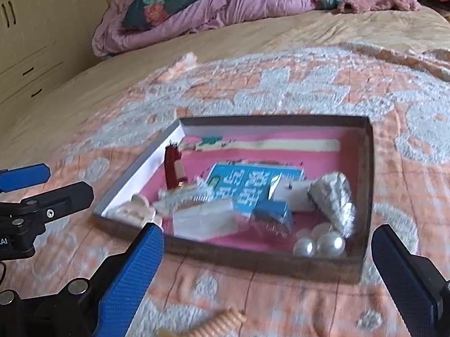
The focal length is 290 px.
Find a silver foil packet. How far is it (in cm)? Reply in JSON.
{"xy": [330, 193], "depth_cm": 26.2}
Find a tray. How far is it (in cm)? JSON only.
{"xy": [143, 176], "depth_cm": 38.5}
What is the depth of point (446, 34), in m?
0.796
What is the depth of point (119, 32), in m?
1.435
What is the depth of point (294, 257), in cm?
21.6
